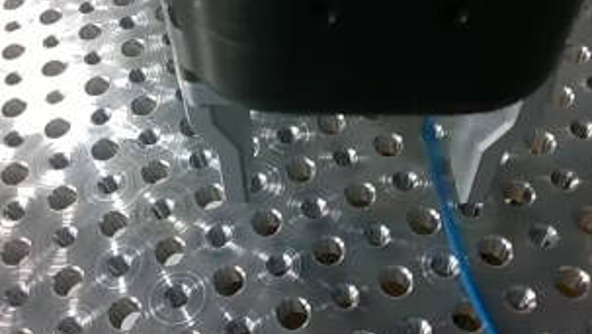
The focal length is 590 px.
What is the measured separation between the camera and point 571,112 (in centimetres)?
18.3

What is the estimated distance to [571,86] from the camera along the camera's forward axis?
0.618ft

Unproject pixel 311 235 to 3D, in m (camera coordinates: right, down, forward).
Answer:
(0.004, 0.019, 0.168)

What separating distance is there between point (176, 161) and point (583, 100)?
0.424 ft

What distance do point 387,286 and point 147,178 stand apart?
0.08 metres

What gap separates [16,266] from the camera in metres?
0.17

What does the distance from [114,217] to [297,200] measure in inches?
2.18

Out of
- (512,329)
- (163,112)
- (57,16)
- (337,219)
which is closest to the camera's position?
(512,329)

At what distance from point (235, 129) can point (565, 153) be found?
0.10 m

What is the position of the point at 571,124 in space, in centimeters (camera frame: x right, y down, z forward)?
(8.5, -1.3, 18.1)

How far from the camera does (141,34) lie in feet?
0.73

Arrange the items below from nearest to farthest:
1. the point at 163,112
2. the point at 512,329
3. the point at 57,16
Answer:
the point at 512,329
the point at 163,112
the point at 57,16

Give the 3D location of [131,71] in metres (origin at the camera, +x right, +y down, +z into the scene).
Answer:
(-0.058, -0.034, 0.212)

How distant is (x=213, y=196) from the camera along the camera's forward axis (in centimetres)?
18.3

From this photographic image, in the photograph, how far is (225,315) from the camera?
0.16 metres

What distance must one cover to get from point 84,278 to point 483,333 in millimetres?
108

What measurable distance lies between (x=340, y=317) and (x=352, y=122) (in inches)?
2.52

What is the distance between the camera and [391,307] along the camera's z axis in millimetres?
155

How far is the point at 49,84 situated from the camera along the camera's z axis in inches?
8.33

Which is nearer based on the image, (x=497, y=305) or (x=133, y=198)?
(x=497, y=305)

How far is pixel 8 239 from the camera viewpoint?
178mm

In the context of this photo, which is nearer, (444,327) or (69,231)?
(444,327)

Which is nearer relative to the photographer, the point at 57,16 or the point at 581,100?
the point at 581,100
